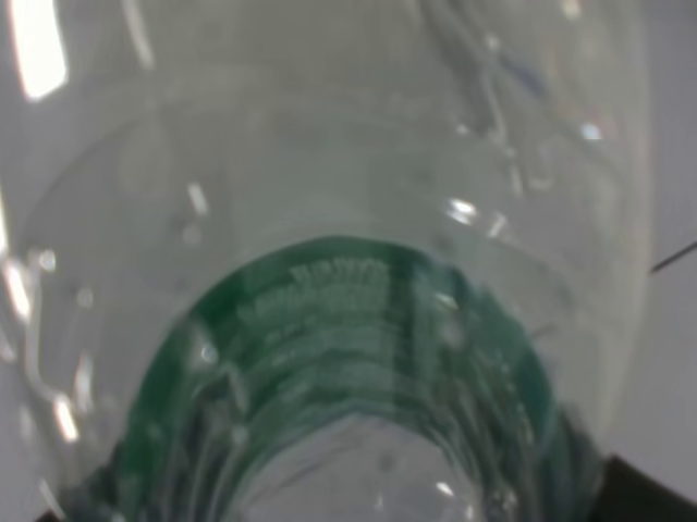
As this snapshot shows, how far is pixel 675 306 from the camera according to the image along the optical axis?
14.95 inches

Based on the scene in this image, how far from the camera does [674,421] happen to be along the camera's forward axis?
1.263 ft

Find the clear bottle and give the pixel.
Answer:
(359, 327)
